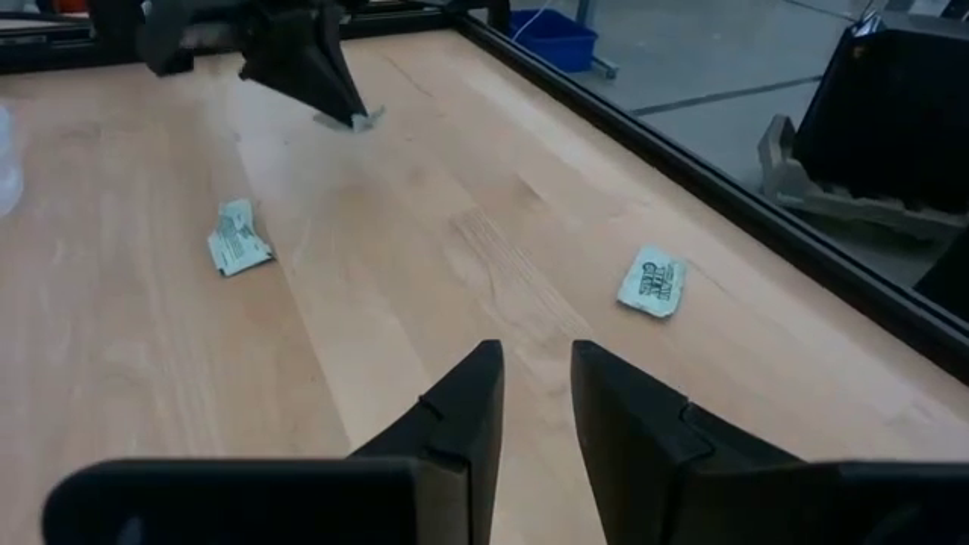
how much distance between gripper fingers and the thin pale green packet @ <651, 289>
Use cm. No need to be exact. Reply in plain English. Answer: Distance from the claw tips to the thin pale green packet @ <651, 289> is estimated at 21 cm.
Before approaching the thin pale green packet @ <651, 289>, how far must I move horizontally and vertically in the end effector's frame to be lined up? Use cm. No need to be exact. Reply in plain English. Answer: The sideways and vertical offset from the gripper's axis to the thin pale green packet @ <651, 289> is 9 cm to the right and 6 cm down.
